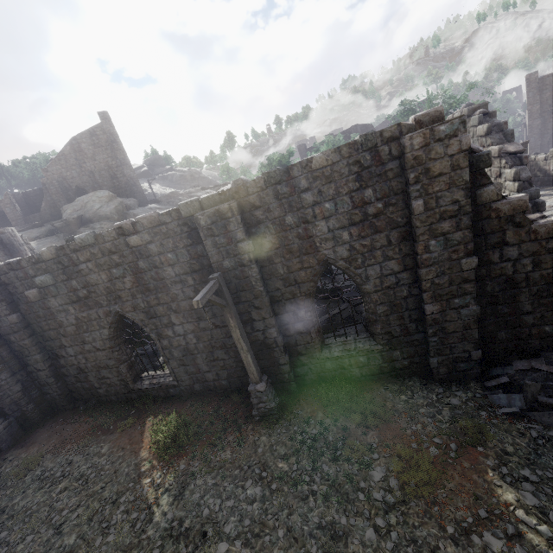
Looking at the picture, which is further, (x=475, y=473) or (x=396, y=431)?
(x=396, y=431)

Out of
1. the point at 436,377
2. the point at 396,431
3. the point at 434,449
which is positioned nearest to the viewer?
the point at 434,449

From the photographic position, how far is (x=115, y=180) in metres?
39.1

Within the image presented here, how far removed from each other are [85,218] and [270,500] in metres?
38.1

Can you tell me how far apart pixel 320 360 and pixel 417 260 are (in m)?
4.38

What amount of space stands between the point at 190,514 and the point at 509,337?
31.5 feet

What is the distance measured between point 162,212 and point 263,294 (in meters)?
3.81

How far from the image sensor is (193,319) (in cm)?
935

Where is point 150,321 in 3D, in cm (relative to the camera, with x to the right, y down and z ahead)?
(-438, 158, 963)

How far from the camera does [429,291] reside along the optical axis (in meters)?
7.46

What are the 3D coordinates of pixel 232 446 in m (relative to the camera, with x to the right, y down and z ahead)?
(-1.26, 4.90, 7.97)

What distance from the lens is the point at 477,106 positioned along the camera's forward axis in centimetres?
1173

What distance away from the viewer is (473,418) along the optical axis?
23.2 feet

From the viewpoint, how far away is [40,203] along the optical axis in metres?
39.7

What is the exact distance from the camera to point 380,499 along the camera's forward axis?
582 cm

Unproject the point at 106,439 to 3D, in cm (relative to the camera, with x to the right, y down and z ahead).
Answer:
(-580, 557, 945)

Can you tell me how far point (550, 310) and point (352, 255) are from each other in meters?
5.49

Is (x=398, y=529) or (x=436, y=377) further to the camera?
(x=436, y=377)

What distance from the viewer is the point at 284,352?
898 centimetres

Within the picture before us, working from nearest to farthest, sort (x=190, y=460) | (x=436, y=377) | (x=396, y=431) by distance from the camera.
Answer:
(x=396, y=431), (x=190, y=460), (x=436, y=377)

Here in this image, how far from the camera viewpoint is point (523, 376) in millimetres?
7520

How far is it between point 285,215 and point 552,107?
53.0 metres

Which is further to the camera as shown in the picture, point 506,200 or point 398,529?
point 506,200
